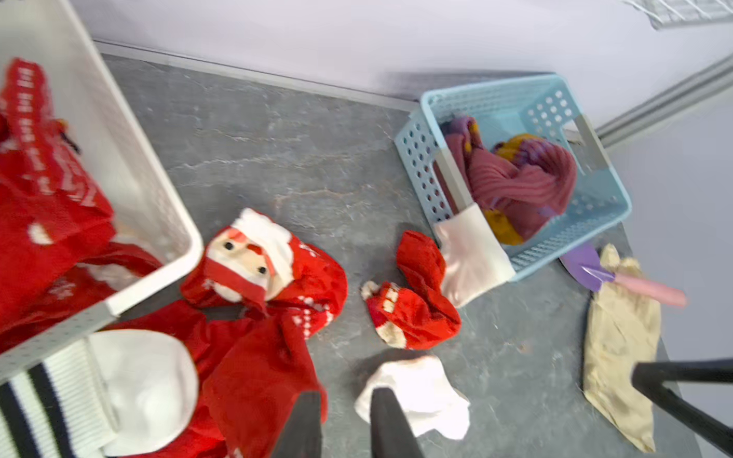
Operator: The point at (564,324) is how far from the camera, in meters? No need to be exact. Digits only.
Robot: 0.50
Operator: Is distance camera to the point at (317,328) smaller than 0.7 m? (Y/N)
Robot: Y
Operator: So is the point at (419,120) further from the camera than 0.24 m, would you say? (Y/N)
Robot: Y
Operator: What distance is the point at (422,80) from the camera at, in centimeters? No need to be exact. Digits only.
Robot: 49
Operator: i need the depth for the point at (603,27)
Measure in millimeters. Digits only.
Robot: 464
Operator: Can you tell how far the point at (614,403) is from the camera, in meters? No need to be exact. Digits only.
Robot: 0.49
